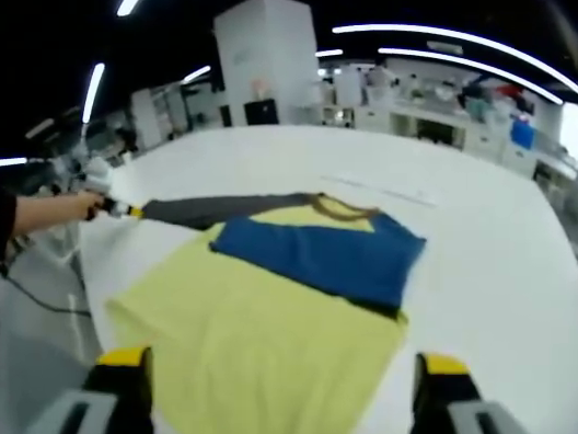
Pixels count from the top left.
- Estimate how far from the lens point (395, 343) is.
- About 7.5 in
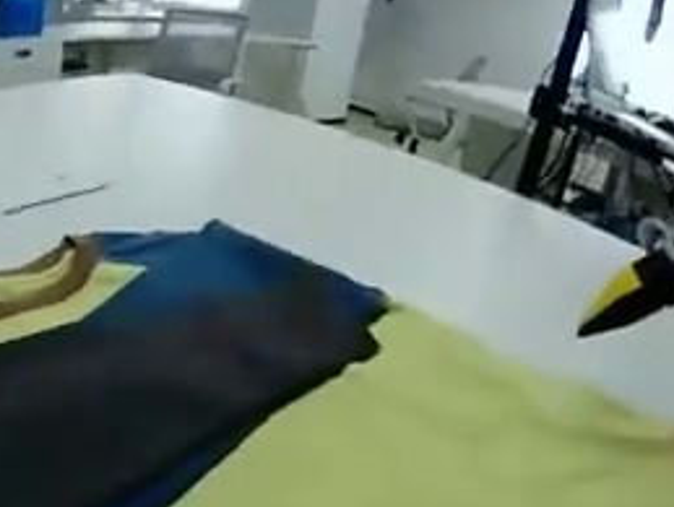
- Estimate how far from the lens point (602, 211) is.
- About 74.5 in
